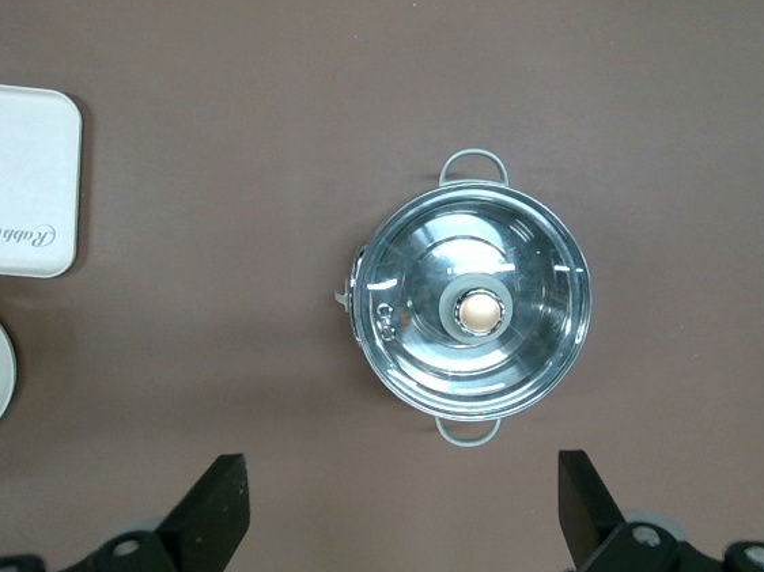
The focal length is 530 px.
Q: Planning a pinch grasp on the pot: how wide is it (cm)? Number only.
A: 24.3
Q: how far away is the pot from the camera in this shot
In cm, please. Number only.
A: 47.9
